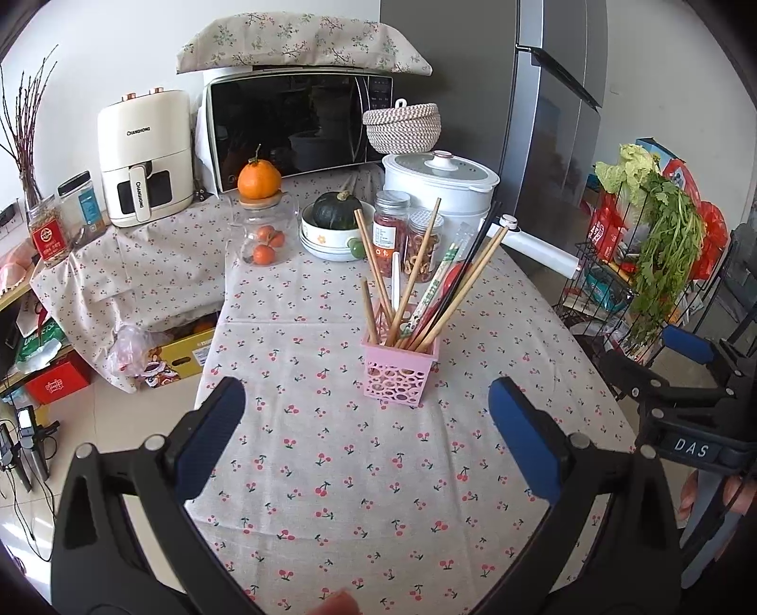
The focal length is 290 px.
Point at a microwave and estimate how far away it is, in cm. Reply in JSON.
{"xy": [303, 116], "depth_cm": 54.2}
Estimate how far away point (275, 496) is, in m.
0.236
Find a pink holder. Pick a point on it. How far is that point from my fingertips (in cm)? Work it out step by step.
Where the fingertips would meet: pixel (365, 373), depth ≈ 13.1 cm
Pink holder: pixel (395, 374), depth ≈ 30.3 cm
Forward = object depth - fingertip depth = 30.3 - 13.1 = 17.2 cm
Right of the fingertips ≈ 3.2 cm
Down from the fingertips ≈ 4.8 cm
Straight-line distance = √(forward² + right² + down²) = √(17.2² + 3.2² + 4.8²) = 18.1 cm
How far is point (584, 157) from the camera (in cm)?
85.6
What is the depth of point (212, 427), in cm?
8.0
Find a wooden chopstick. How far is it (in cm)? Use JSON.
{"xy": [487, 255], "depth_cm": 26.4}
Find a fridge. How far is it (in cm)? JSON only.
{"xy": [516, 84], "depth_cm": 49.1}
